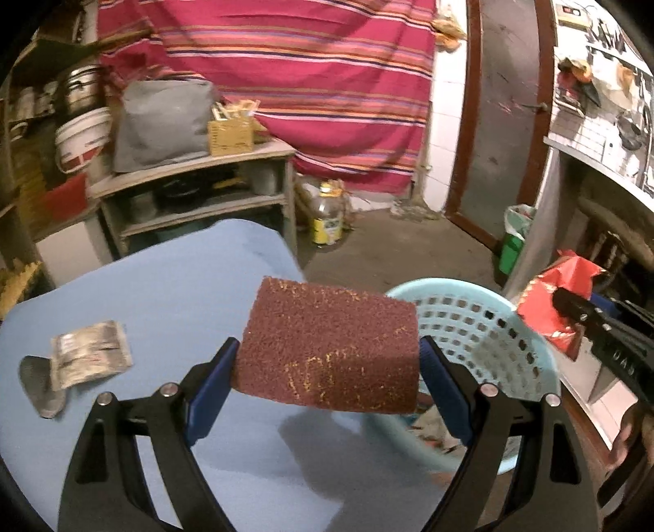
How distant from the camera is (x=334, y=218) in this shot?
1219 mm

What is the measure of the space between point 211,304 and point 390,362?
0.256 meters

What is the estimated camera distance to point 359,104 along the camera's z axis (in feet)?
3.737

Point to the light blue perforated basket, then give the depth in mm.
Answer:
(482, 327), 312 mm

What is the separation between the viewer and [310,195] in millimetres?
1252

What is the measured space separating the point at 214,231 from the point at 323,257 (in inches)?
32.93

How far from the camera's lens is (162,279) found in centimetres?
32.3

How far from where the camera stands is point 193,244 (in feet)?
1.289

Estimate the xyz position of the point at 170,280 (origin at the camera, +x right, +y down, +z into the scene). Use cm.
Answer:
(-23.4, 1.7, 32.3)

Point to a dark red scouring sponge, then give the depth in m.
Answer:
(331, 343), 0.109 m

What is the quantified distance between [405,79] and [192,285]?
1.510m

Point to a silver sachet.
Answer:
(90,351)

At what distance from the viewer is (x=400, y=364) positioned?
104 mm

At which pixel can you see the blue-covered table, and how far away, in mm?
(163, 286), 312 mm

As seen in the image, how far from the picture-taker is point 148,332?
24.8cm

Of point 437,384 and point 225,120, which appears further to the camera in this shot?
point 225,120

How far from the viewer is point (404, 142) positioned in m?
1.376

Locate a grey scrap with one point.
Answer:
(41, 388)

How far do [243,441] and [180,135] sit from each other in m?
0.924

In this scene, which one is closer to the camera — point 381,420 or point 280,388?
point 280,388

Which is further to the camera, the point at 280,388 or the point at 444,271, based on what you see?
the point at 444,271

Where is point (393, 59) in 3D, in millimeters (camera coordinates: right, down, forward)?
(371, -1168, 1007)

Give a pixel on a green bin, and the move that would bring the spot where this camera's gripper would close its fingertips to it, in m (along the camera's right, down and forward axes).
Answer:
(512,242), offset (0.787, -0.149, 0.723)
